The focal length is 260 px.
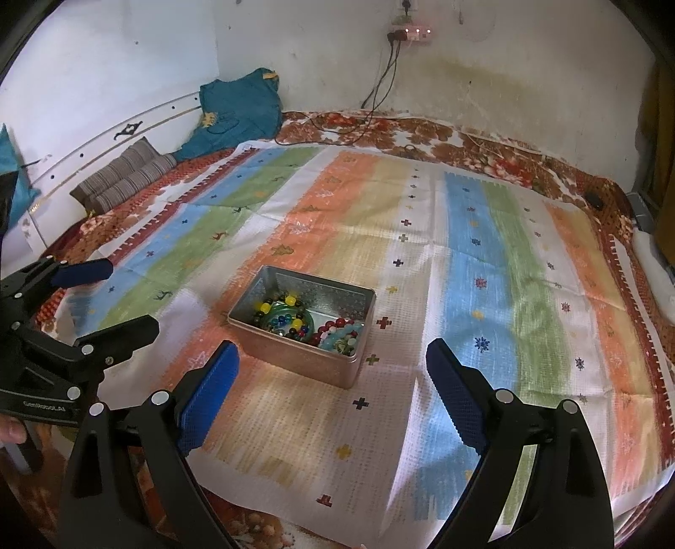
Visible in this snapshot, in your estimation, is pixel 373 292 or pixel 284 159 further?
pixel 284 159

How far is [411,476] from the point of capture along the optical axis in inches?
7.05

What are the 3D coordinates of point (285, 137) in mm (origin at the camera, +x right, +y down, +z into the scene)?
(-189, -511, 852)

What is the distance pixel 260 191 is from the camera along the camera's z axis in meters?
0.57

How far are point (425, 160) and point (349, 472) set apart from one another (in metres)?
0.80

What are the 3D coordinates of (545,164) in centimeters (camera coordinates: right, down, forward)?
(79.2, -42.3, 68.0)

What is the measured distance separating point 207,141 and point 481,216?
37.36 inches

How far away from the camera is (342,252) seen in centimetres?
42.0

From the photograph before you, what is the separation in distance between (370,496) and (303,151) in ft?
2.72

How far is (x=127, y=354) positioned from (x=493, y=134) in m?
1.16

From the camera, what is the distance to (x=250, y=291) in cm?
29.0

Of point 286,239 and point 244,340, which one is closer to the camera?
point 244,340

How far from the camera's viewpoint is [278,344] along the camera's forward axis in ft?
0.79

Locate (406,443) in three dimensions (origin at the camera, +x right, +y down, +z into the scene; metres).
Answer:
(0.064, 0.155, 0.198)

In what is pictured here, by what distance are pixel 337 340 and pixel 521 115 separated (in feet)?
3.50

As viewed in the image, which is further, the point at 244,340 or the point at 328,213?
the point at 328,213

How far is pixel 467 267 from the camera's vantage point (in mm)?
384

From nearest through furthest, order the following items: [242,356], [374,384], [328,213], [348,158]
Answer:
1. [374,384]
2. [242,356]
3. [328,213]
4. [348,158]

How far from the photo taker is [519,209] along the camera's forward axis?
0.54m

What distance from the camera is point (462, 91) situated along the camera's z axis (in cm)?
72.0

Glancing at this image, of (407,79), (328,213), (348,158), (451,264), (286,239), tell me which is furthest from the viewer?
(407,79)

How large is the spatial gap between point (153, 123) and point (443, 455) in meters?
1.33

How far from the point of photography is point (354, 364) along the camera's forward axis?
22.9cm
